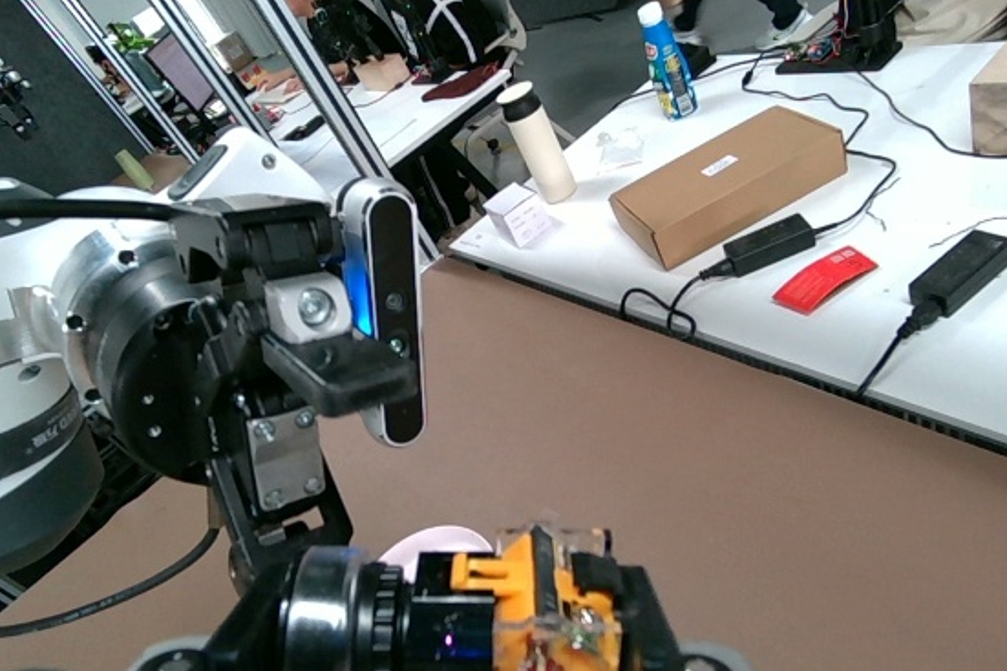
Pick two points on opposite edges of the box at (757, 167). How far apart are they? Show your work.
Physical size ≈ 30.8 cm
Opposite edges: (632, 236), (833, 126)
Apparent size = √((833 − 632)² + (236 − 126)²) = 229 px
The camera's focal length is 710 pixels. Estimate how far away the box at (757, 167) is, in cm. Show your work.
Depth = focal length × physical size ÷ apparent size = 710 × 30.8 ÷ 229 = 95.5 cm
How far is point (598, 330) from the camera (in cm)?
96.7
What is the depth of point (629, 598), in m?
0.139
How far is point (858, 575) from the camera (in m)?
0.575
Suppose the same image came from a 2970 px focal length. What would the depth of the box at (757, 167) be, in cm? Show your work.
Depth = focal length × physical size ÷ apparent size = 2970 × 30.8 ÷ 229 = 399.5 cm
